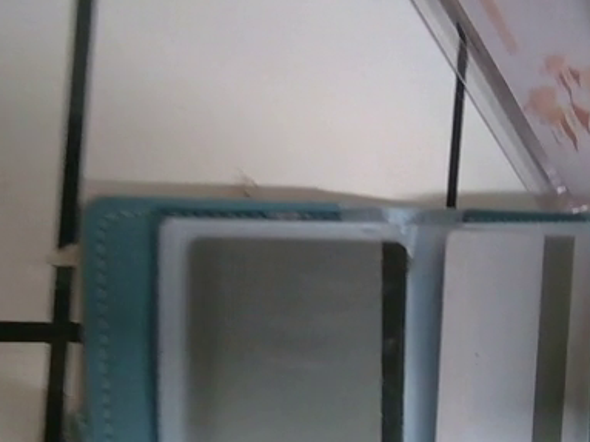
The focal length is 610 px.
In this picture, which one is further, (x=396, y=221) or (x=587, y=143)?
(x=587, y=143)

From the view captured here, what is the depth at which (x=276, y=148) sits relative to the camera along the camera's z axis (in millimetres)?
145

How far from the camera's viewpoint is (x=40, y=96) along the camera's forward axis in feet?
0.395

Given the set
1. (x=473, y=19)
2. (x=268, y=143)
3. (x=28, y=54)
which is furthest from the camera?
(x=473, y=19)

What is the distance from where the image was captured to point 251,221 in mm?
131

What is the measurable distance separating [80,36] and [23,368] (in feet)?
0.213

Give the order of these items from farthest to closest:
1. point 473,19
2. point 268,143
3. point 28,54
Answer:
point 473,19 > point 268,143 > point 28,54

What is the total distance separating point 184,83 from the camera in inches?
5.28

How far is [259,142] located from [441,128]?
0.056m

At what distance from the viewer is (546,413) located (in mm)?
171

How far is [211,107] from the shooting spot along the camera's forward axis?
0.137 meters

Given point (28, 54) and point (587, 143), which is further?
point (587, 143)

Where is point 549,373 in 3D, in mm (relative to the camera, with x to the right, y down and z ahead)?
(75, 45, 172)

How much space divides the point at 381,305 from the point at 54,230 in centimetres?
7.3

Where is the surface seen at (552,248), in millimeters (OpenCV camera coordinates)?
(76, 8, 175)

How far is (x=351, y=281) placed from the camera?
0.464 ft

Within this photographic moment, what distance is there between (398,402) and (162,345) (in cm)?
6.1

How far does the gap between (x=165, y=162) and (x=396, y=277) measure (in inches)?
2.36

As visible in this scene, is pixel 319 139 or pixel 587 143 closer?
pixel 319 139

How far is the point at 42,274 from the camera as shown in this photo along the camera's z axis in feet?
0.391

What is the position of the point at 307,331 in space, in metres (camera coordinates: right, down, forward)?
(0.003, 0.025, 0.136)

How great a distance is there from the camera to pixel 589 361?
0.181 meters

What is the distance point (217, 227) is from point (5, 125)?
0.043m
